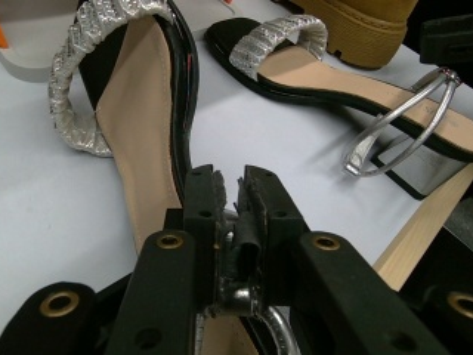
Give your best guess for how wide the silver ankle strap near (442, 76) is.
Just about 2.9 cm.
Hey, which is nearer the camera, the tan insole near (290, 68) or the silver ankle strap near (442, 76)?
Looks like the silver ankle strap.
